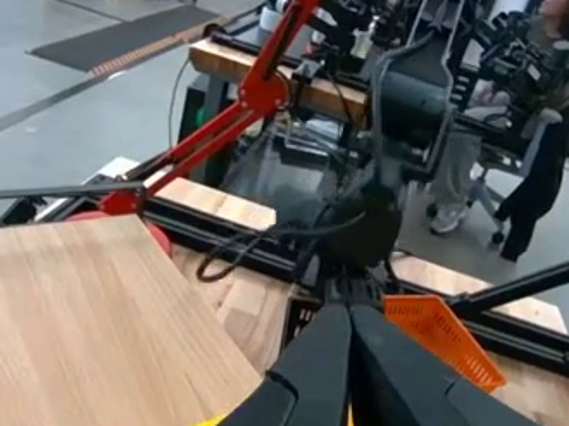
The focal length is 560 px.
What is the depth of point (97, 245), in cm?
46.9
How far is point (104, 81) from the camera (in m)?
3.460
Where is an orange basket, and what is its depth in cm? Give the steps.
Location: (423, 314)
Opposite edges: (397, 295), (504, 379)
Apparent size = sqrt((504 - 397)**2 + (379 - 295)**2) = 136 px
Real size ~ 16.3 cm
Depth = focal length * real size / apparent size = 560 * 16.3 / 136 = 67.1 cm
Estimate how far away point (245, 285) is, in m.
0.728
